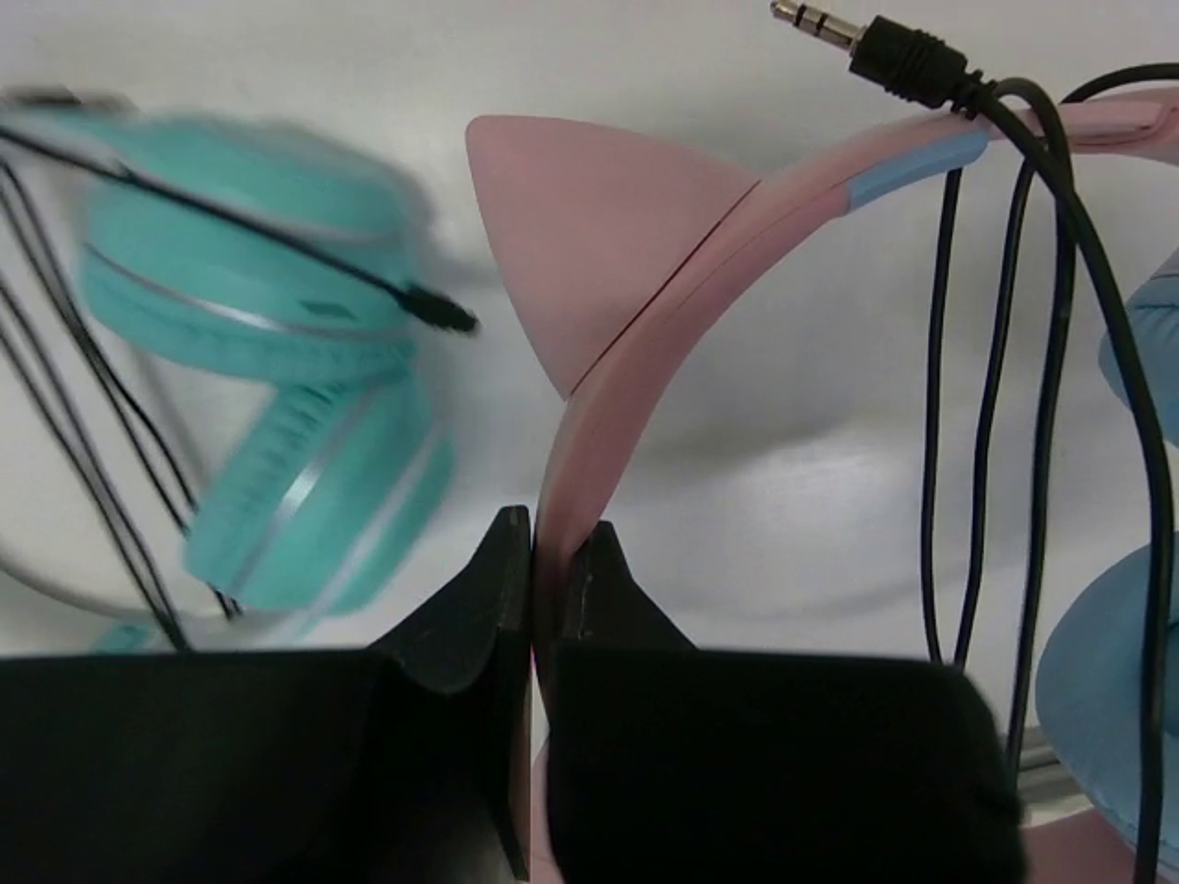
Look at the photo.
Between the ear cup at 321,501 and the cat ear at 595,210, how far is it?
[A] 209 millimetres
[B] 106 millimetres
B
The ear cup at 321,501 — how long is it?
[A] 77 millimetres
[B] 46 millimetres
A
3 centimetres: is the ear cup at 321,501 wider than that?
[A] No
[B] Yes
B
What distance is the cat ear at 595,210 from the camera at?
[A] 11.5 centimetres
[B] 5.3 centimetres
A
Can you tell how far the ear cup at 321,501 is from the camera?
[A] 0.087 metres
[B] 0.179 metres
B
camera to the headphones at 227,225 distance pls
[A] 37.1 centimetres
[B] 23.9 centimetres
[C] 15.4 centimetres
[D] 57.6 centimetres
C
